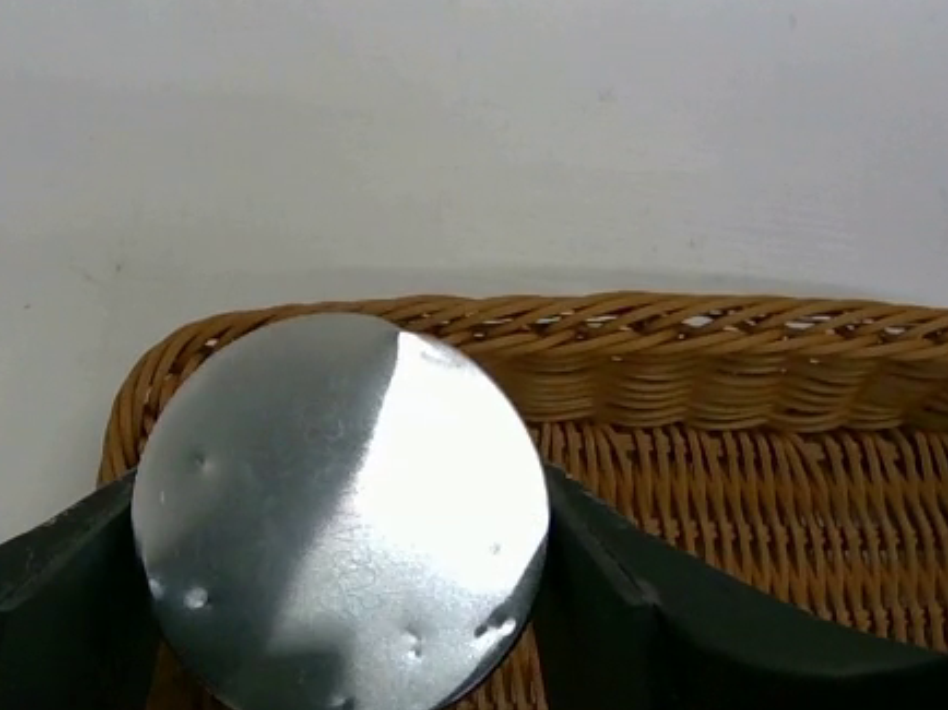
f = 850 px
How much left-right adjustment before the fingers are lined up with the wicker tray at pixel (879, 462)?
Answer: Just about 169 millimetres right.
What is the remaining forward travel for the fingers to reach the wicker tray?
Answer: 74 millimetres forward.
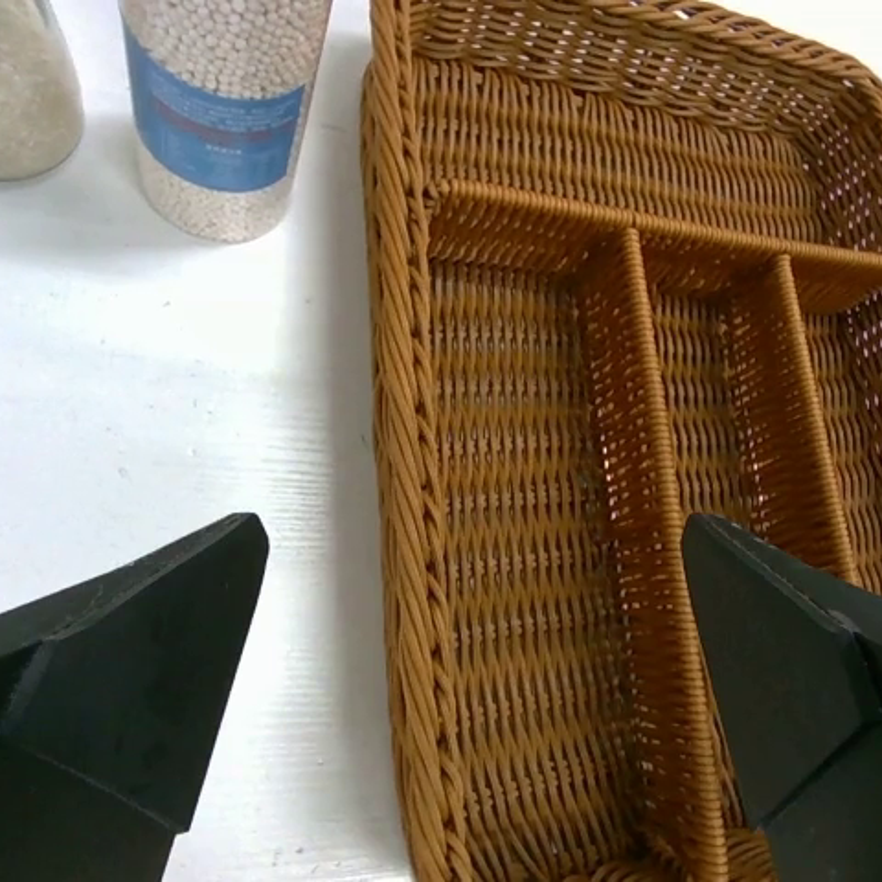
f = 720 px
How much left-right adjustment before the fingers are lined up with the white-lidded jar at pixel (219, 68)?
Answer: Just about 75 millimetres left.
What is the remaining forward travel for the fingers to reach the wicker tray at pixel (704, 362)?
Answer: 183 millimetres forward.
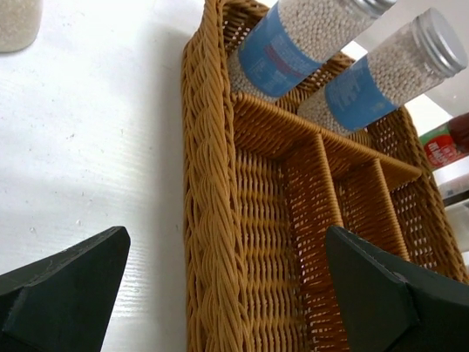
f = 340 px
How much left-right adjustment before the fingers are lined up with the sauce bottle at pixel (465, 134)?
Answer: Just about 290 millimetres right.
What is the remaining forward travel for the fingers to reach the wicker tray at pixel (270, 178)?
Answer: 126 millimetres forward.
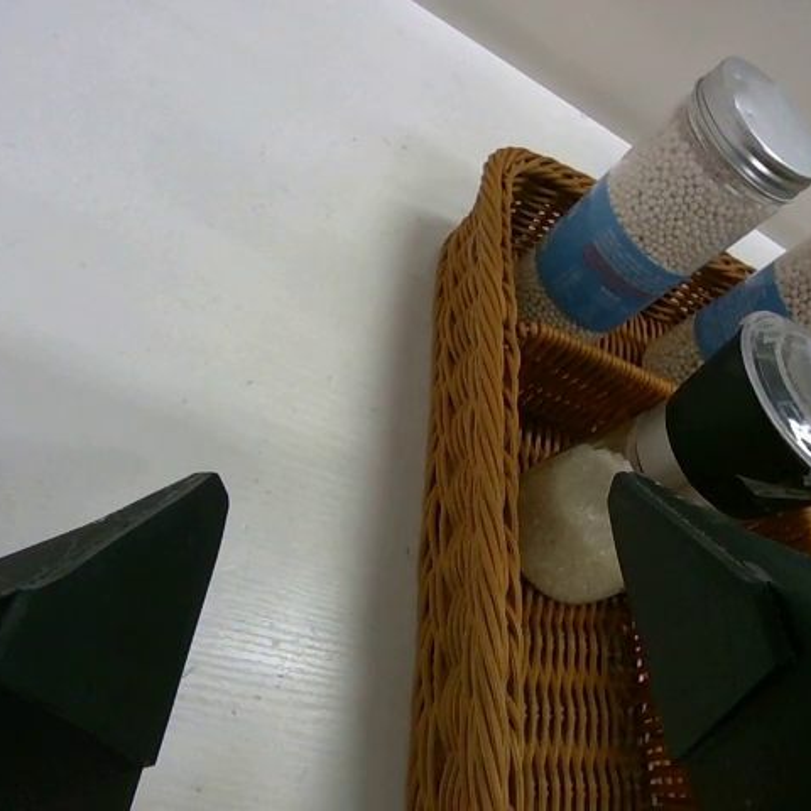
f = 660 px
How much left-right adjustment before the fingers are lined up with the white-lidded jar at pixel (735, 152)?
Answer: Just about 113 millimetres right.
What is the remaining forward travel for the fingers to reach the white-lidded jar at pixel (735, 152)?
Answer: 141 millimetres forward.
